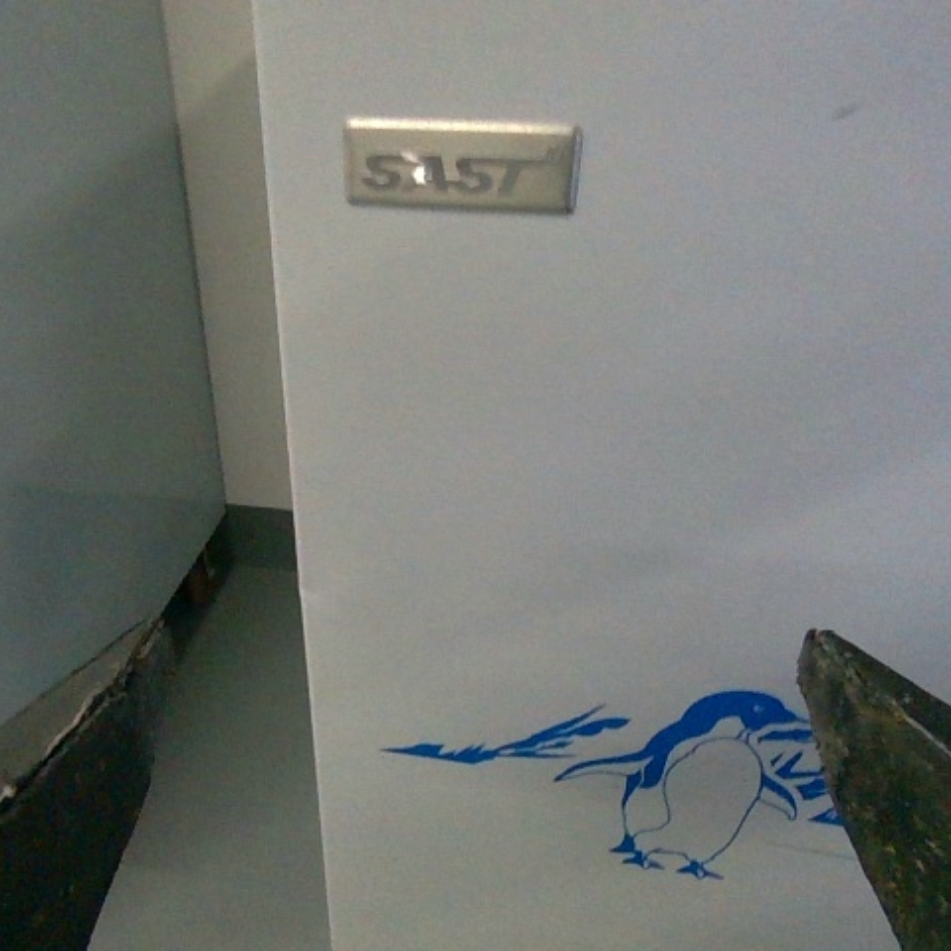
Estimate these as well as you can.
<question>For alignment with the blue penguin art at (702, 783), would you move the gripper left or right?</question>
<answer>right</answer>
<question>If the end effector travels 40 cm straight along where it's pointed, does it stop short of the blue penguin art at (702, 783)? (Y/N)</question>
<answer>N</answer>
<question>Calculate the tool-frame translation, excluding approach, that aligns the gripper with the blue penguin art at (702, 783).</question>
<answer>right by 12.7 cm and down by 23.6 cm</answer>
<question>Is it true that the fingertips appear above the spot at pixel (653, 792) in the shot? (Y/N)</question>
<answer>Y</answer>
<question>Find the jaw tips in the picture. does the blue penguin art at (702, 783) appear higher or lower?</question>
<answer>lower</answer>
